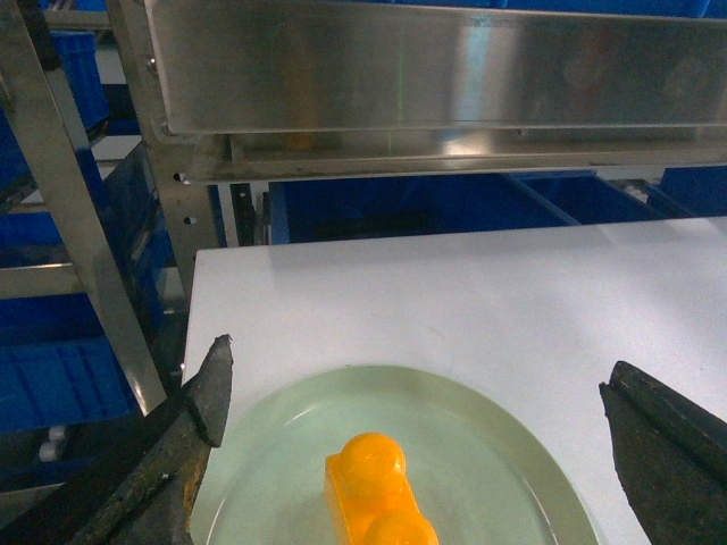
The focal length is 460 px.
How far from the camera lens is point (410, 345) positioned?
0.305 meters

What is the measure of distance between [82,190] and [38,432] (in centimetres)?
65.5

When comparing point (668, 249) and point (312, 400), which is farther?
point (668, 249)

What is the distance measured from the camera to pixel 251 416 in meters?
0.238

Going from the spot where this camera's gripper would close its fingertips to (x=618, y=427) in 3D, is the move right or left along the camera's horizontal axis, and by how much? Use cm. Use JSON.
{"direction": "right", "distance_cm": 4.4}

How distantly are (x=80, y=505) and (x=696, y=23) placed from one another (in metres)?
0.383

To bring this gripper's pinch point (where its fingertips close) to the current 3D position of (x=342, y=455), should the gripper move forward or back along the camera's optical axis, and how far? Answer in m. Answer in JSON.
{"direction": "forward", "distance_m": 0.084}

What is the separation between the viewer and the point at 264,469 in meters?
0.228

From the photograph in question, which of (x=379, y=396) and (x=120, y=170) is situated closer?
(x=379, y=396)

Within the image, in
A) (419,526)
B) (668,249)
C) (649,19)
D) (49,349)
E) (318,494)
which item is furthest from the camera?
(49,349)

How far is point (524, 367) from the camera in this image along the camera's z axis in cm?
30.1

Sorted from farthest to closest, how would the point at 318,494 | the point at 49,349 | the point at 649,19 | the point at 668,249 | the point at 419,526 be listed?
the point at 49,349 > the point at 668,249 > the point at 649,19 > the point at 318,494 > the point at 419,526

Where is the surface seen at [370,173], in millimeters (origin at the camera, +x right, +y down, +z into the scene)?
(-1, -76, 318)

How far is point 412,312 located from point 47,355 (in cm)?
62.9

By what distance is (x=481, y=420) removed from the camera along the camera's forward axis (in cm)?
25.0

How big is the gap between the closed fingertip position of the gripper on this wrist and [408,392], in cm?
16.8

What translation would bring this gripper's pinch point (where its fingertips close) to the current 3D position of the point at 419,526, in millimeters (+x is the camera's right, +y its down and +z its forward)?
(9, 67, 67)

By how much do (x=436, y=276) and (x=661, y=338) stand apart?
171mm

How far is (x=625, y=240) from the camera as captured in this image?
1.398 feet

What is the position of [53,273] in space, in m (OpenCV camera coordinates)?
(-0.308, -0.010, 0.442)

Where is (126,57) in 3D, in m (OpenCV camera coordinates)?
(-0.191, -0.176, 0.355)

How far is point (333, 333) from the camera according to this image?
30.8cm

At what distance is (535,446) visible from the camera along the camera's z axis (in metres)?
0.234

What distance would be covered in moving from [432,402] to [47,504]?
0.707 feet

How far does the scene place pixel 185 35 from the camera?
23.2 centimetres

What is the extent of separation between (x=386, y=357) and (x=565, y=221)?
13.75 inches

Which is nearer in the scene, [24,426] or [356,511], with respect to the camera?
[356,511]
